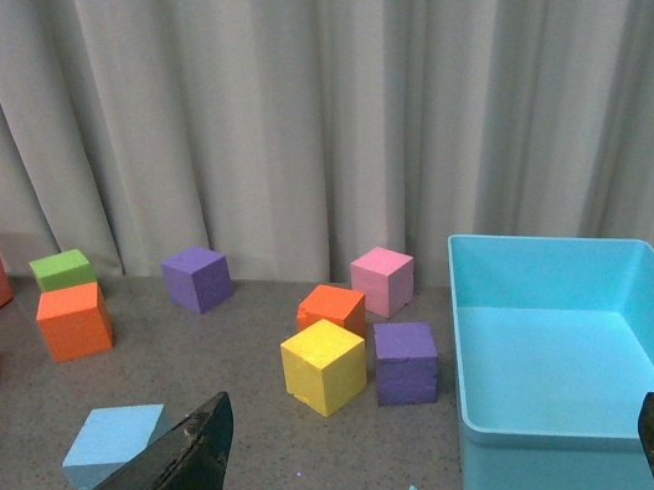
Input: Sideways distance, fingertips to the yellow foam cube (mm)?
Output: Close to 64 millimetres left.
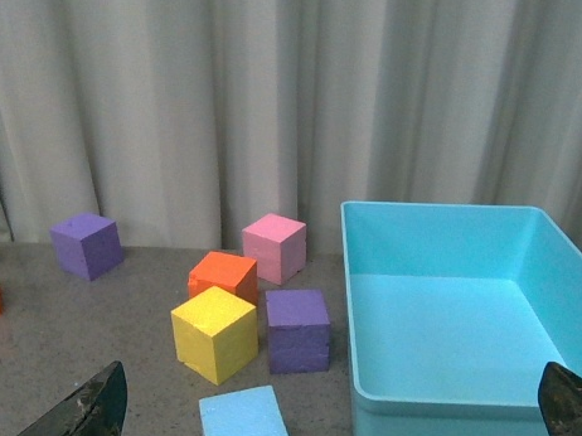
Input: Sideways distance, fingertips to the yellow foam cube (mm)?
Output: Close to 70 millimetres left.
